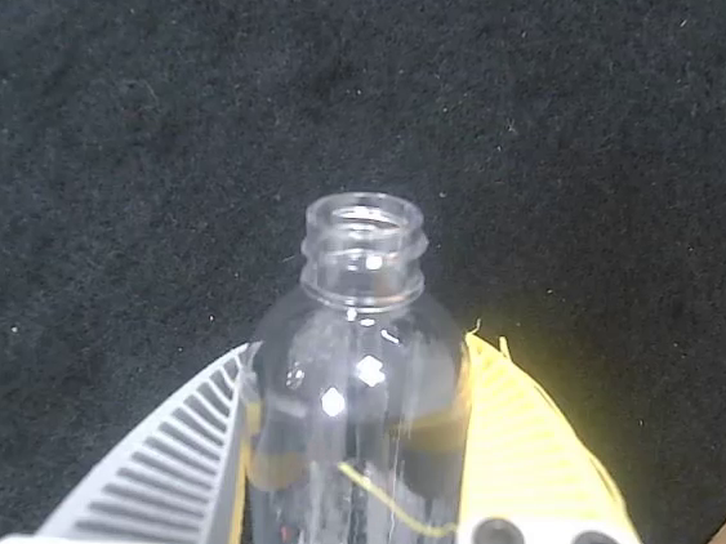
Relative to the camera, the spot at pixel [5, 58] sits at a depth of 14.6 centimeters.
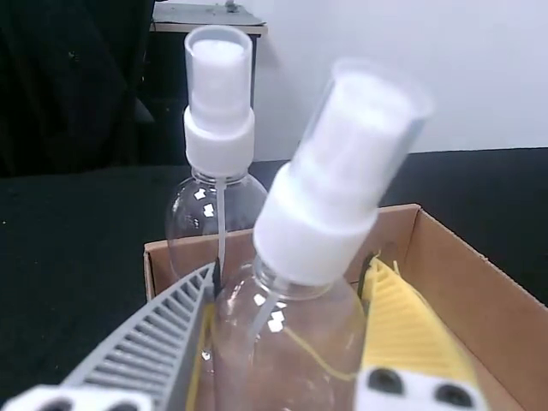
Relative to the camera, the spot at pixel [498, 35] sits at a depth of 82.0 centimeters.
